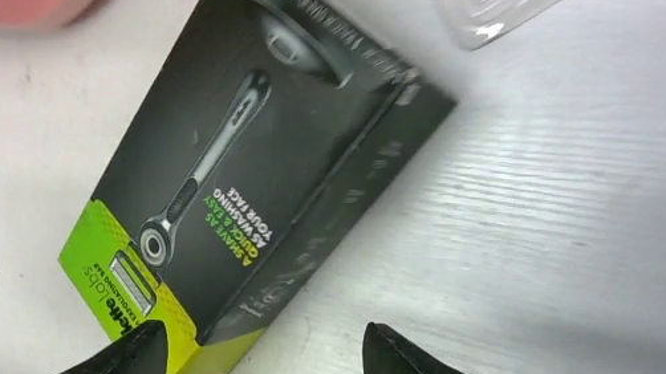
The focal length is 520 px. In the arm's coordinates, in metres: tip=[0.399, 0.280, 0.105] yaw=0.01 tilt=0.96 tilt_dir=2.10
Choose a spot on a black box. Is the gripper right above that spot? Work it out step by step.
Black box: pixel (275, 122)
Where the gripper would land: (390, 288)
Gap right in the picture ≈ -0.025 m
Gap up in the picture ≈ 0.066 m
Picture right, in the arm's axes = (cos(yaw), sin(yaw)) = (cos(0.01), sin(0.01)) = (1.000, 0.010)
Picture up, in the arm's axes = (-sin(yaw), cos(yaw)) = (-0.010, 1.000)
Move = gap right × picture right + gap up × picture up = -0.025 × (1.000, 0.010) + 0.066 × (-0.010, 1.000) = (-0.026, 0.066) m
Goal = tip + move = (0.399, 0.280) + (-0.026, 0.066) = (0.373, 0.346) m
Distance to move = √((-0.026)² + 0.066²) = 0.071 m
Lined up (within 0.02 m)? 0.071 ≥ 0.02, so no
